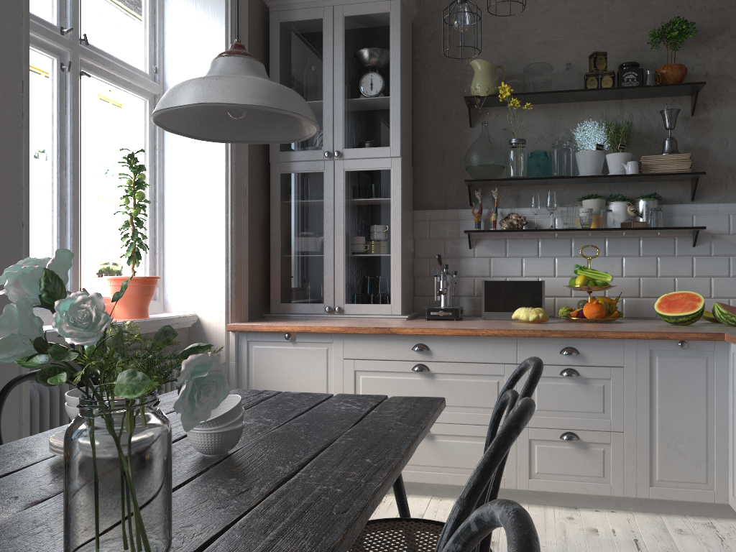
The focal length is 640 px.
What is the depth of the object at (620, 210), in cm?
369.8
